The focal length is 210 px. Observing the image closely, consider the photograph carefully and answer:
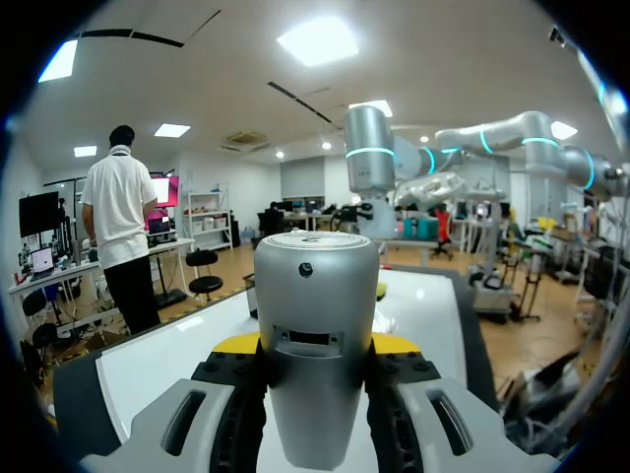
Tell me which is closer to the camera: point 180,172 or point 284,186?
point 180,172

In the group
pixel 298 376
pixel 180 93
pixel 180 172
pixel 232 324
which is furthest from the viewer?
pixel 180 172

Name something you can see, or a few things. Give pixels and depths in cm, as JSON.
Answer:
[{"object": "probe", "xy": [315, 326], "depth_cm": 6.8}]

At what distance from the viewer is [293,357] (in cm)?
7.0

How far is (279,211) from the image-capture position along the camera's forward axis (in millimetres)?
5880

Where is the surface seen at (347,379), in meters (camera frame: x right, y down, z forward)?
(0.012, 0.057, 0.074)

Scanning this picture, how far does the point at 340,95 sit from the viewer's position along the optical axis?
2.413 m

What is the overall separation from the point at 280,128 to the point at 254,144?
105.0 centimetres

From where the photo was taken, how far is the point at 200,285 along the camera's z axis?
1511mm

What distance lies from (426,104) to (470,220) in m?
2.791

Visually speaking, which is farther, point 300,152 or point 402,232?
point 300,152

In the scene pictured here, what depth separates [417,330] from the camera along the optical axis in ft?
1.239

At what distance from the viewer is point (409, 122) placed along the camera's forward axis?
3.172 metres

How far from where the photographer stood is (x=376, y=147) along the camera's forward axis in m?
0.362

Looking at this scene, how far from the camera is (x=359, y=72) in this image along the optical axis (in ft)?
5.962

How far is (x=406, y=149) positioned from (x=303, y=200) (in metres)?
5.690

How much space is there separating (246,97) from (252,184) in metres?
3.516

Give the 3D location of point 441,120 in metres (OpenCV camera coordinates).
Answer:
(2.201, -2.234, 2.827)
